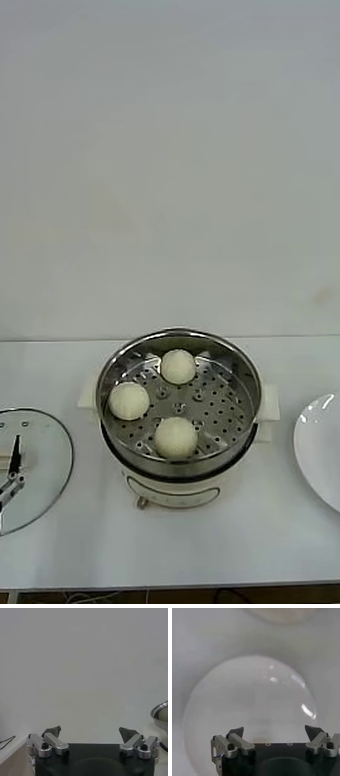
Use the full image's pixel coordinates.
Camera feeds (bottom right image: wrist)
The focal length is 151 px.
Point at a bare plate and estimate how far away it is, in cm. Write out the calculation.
Position in the image: (249, 699)
Endpoints: (183, 731), (306, 687)
Size in pixels = sqrt((306 - 183)^2 + (731 - 687)^2) = 131 px
Real size: about 29.9 cm
Depth = focal length * real size / size in pixels = 151 * 29.9 / 131 = 34.5 cm
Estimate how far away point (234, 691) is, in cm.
34.5
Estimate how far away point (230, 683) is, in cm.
34.0
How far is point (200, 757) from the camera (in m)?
0.31
